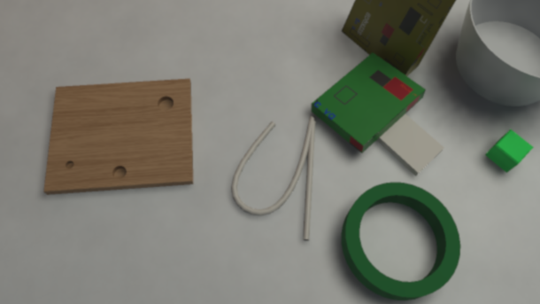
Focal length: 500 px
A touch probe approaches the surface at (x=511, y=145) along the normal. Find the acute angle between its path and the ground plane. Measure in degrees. approximately 90°
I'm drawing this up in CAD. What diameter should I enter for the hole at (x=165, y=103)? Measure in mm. approximately 17 mm
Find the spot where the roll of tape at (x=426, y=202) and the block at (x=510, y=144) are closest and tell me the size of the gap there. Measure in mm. approximately 83 mm
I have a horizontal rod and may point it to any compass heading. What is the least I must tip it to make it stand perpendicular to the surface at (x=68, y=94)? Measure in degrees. approximately 90°
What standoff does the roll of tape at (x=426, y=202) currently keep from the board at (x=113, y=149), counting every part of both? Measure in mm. approximately 148 mm
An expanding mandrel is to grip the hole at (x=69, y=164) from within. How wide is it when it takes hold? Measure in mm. approximately 8 mm
